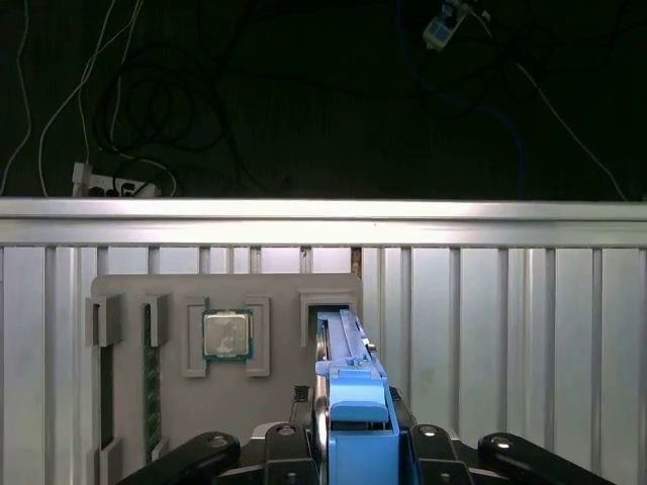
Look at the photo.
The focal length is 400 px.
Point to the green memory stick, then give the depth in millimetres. [151, 373], 290mm
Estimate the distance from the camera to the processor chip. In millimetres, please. 294mm
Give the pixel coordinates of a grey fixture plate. [272, 293]
